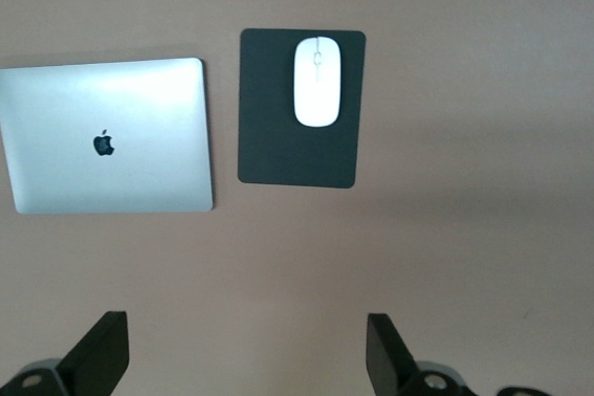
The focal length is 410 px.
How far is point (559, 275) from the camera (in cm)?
57.0
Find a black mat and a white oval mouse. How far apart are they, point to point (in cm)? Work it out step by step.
Black mat: pixel (295, 151), depth ≈ 56.6 cm
White oval mouse: pixel (317, 82), depth ≈ 52.1 cm
Gap in the image plane ≈ 8.9 cm
Depth gap = 56.6 − 52.1 = 4.5 cm
Straight-line distance = √(gap in the image plane² + depth gap²) = √(8.9² + 4.5²) = 10.0 cm
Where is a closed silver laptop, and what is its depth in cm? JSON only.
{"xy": [101, 133], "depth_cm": 57.8}
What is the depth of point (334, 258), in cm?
59.4
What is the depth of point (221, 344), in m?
0.640
